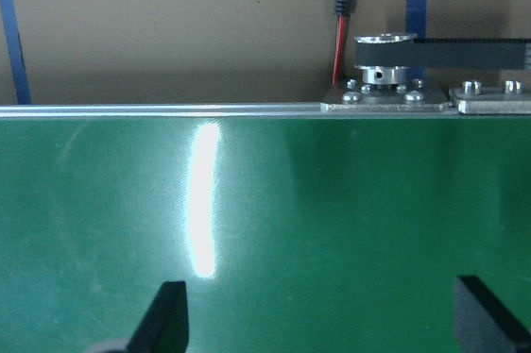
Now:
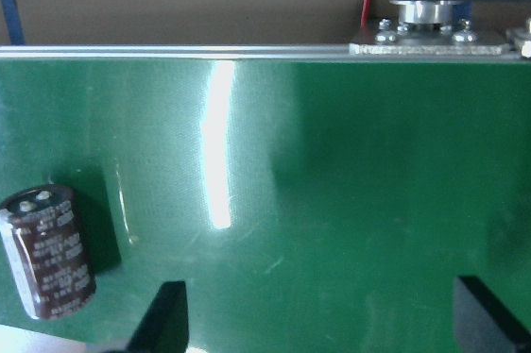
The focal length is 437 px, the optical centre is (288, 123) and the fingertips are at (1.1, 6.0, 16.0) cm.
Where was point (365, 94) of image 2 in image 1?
[334, 144]
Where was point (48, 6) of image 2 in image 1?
[54, 68]
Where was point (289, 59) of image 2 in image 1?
[268, 116]
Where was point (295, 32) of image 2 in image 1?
[274, 89]
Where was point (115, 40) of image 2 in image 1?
[112, 99]
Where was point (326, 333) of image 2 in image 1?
out of view
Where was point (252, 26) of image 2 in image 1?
[234, 84]
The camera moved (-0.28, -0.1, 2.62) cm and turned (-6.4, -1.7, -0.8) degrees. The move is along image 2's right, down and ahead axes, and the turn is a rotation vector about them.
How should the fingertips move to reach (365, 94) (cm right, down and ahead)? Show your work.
Match in image 1: (334, 144)
Lens distortion: small
With the camera's turn undone = (334, 144) rotated by (6.4, 1.7, 0.8) degrees = (347, 96)
Disparity in x = 347 - 365 = -18 px
Pixels from centre = 347 - 288 = 59 px
Depth = (focal length · move right - pixels from centre · move ahead) / disparity = (437 · (-0.28) - 59 · 2.62) / (-18) = (-122.36 - 154.58) / (-18) = -276.94 / (-18) = 15.4 cm
Right of the camera = (x - centre x) · depth / focal length = (365 - 288) · 15.4 / 437 = 2.7 cm
Down from the camera = (y - centre y) · depth / focal length = (94 - 123) · 15.4 / 437 = -1.0 cm
From the fingertips = (right, down, depth) - fingertips = (2.7, -1.0, 15.4) - (1.1, 6.0, 16.0) = (1.6, -7.0, -0.6) cm
Is that point where the fingertips would close? no
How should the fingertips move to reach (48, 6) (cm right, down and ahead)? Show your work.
Match in image 1: (54, 68)
Lens distortion: small
With the camera's turn undone = (54, 68) rotated by (6.4, 1.7, 0.8) degrees = (67, 16)
Disparity in x = 67 - 48 = 19 px
Pixels from centre = 67 - 288 = -221 px
Depth = (focal length · move right - pixels from centre · move ahead) / disparity = (437 · (-0.28) - (-221) · 2.62) / 19 = (-122.36 - (-579.02)) / 19 = 456.66 / 19 = 24.0 cm
Right of the camera = (x - centre x) · depth / focal length = (48 - 288) · 24.0 / 437 = -13.2 cm
Down from the camera = (y - centre y) · depth / focal length = (6 - 123) · 24.0 / 437 = -6.4 cm
From the fingertips = (right, down, depth) - fingertips = (-13.2, -6.4, 24.0) - (1.1, 6.0, 16.0) = (-14.3, -12.4, 8.0) cm
Is that point where the fingertips would close? no
